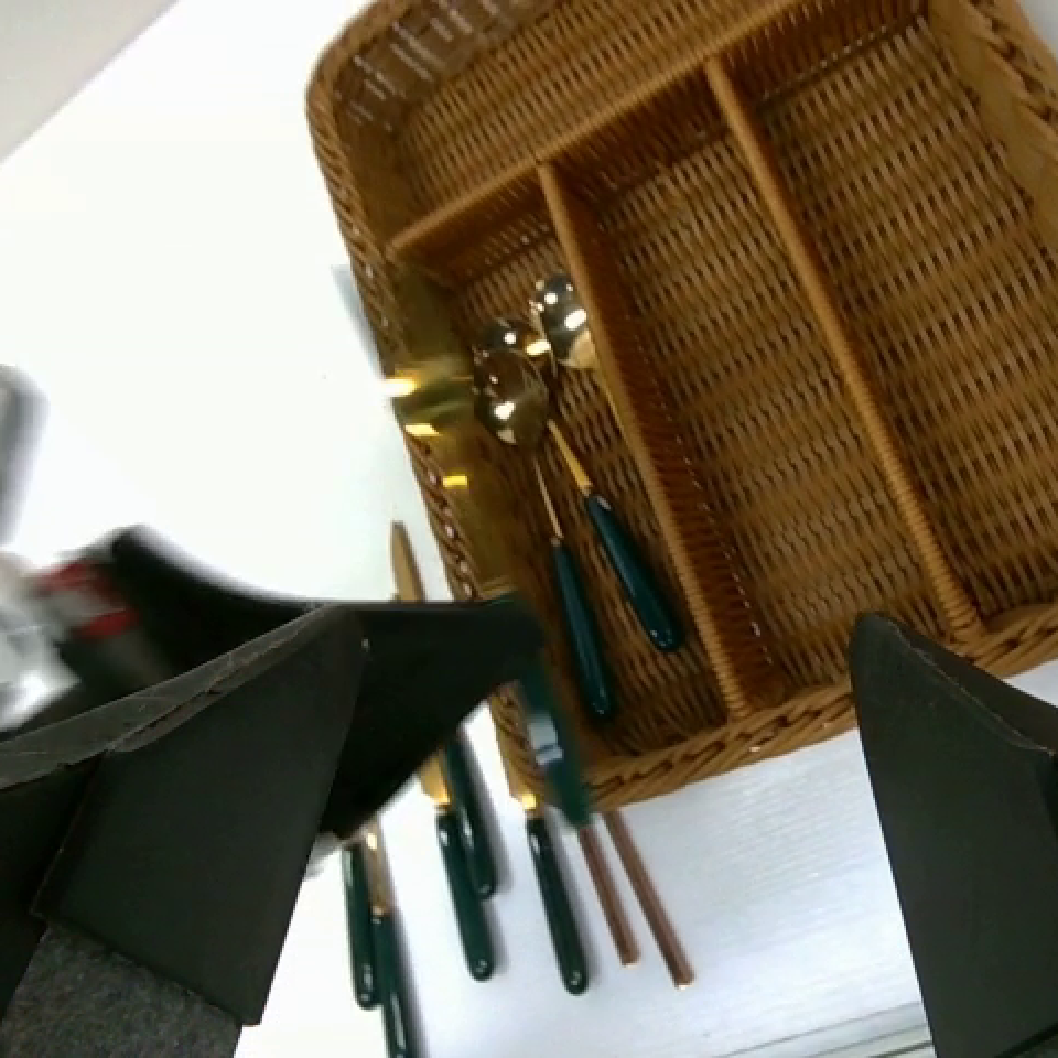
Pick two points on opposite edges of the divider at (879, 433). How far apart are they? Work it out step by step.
Real size ≈ 24.8 cm
Edges: (711, 61), (972, 640)
Size in pixels = √((972 − 711)² + (640 − 61)²) = 635 px
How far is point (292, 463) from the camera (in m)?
0.50
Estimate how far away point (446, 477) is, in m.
0.39
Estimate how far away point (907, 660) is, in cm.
12.0
